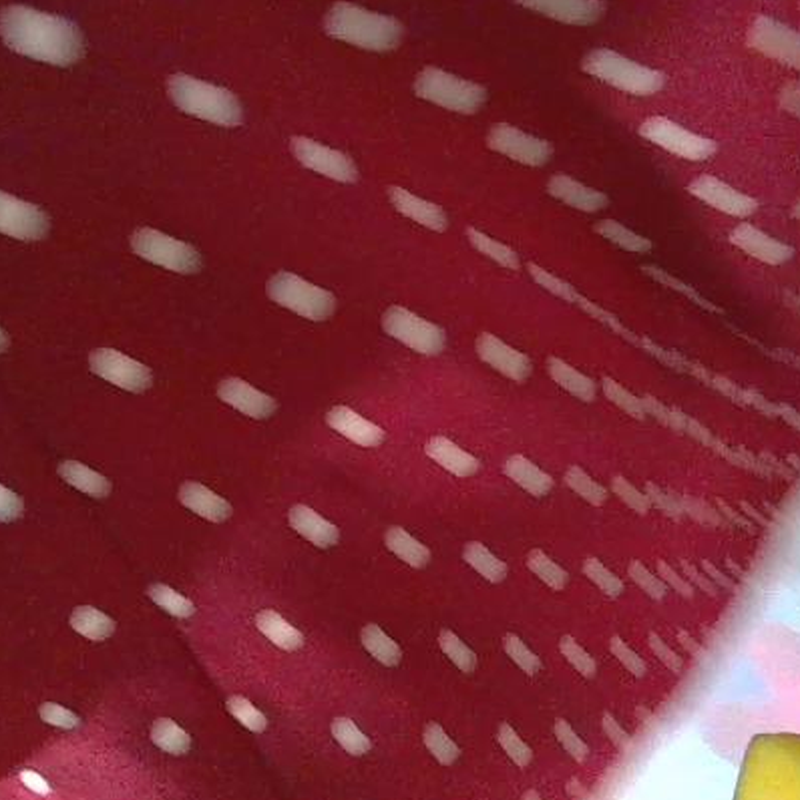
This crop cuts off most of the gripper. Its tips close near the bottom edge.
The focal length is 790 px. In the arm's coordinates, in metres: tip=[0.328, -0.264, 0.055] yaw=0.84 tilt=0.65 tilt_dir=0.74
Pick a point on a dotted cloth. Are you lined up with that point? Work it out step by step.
Dotted cloth: pixel (262, 415)
Where the gripper would land if it went straight down: (251, 683)
Gap right in the picture ≈ 0.010 m
Gap up in the picture ≈ 0.034 m
Picture right, in the arm's axes = (cos(yaw), sin(yaw)) = (cos(0.84), sin(0.84)) = (0.667, 0.745)
Picture up, in the arm's axes = (-sin(yaw), cos(yaw)) = (-0.745, 0.667)
Move = gap right * picture right + gap up * picture up = 0.010 * (0.667, 0.745) + 0.034 * (-0.745, 0.667) = (-0.019, 0.030) m
Goal = tip + move = (0.328, -0.264) + (-0.019, 0.030) = (0.309, -0.234) m
Distance to move = sqrt((-0.019)^2 + 0.030^2) = 0.036 m
Lined up (within 0.02 m)? 0.036 >= 0.02, so no
